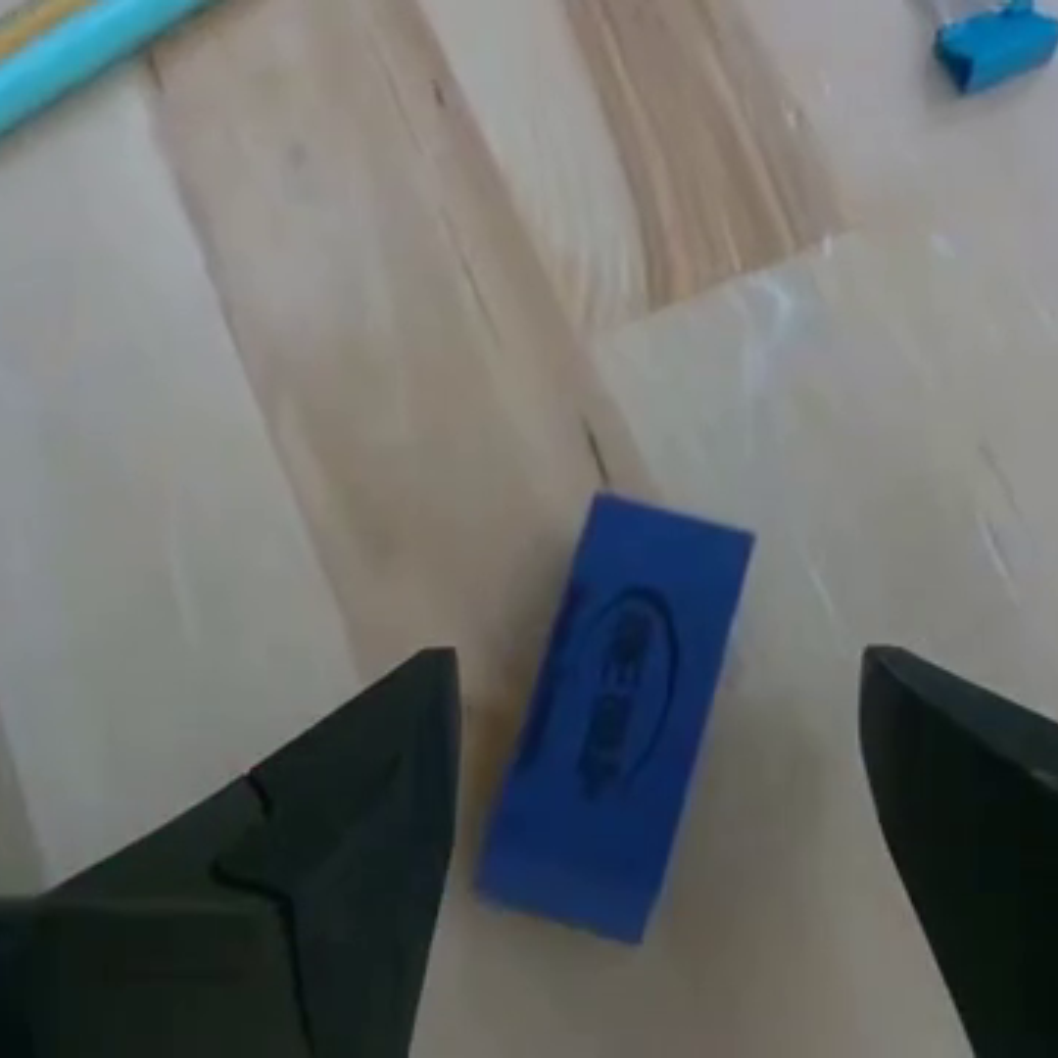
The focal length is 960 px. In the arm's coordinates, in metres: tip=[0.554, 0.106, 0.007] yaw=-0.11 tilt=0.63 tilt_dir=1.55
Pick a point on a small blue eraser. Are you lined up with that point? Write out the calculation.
Small blue eraser: at (580, 841)
Going straight down, the gripper lands at: (691, 691)
Error right in the image ≈ -0.013 m
Error up in the image ≈ -0.017 m
Image right, in the arm's axes = (cos(yaw), sin(yaw)) = (cos(-0.11), sin(-0.11)) = (0.994, -0.110)
Image up, in the arm's axes = (-sin(yaw), cos(yaw)) = (0.110, 0.994)
Move = error right * image right + error up * image up = -0.013 * (0.994, -0.110) + (-0.017) * (0.110, 0.994) = (-0.015, -0.015) m
Goal = tip + move = (0.554, 0.106) + (-0.015, -0.015) = (0.539, 0.091) m
Length of the move = sqrt((-0.015)^2 + (-0.015)^2) = 0.021 m
Lined up (within 0.02 m)? 0.021 >= 0.02, so no
